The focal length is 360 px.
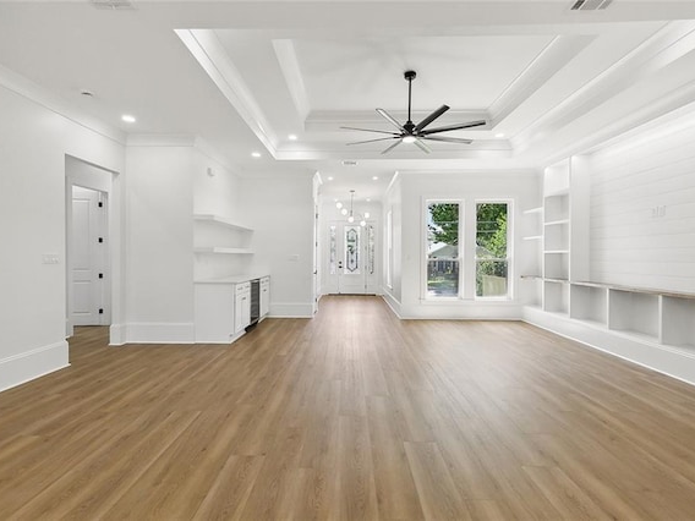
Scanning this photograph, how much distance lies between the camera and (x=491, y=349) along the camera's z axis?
16.4 feet

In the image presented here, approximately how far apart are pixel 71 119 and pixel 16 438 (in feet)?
11.2

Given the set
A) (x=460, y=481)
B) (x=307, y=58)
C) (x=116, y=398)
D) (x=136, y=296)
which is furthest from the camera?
(x=136, y=296)

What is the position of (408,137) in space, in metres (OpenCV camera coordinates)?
(0.73, -1.49, 4.43)

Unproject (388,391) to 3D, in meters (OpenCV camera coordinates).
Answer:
(0.37, 1.21, 3.36)

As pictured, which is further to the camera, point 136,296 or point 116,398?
point 136,296

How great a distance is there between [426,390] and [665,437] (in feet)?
5.52

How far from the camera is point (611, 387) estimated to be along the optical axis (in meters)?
3.63

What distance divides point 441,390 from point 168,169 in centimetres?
461

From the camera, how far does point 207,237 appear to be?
225 inches

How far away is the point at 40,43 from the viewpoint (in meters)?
2.85

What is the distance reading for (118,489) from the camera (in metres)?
1.89

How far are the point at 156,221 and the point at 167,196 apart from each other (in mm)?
402

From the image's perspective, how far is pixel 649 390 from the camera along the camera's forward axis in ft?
11.7

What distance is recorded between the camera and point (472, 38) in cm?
355

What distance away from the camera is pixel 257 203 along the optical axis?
7.39 meters

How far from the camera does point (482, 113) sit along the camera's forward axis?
18.1 ft

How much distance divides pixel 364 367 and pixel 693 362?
3317 millimetres

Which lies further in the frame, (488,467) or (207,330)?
(207,330)

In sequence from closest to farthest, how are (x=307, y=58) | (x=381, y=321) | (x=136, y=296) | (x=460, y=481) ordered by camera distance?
(x=460, y=481)
(x=307, y=58)
(x=136, y=296)
(x=381, y=321)

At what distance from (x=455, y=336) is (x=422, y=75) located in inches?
147

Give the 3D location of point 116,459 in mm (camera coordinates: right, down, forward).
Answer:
(-1417, 1219, 2178)

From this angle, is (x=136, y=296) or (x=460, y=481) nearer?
(x=460, y=481)
